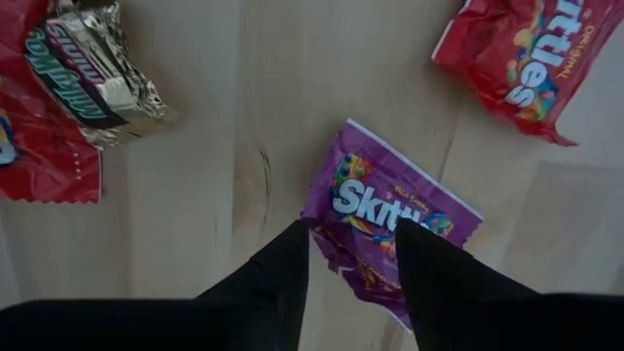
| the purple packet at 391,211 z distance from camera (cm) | 13 |
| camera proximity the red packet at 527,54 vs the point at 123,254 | red packet at 527,54 |
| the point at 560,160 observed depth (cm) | 15 |
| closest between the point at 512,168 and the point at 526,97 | point at 526,97 |
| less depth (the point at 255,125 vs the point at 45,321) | point at 45,321 |
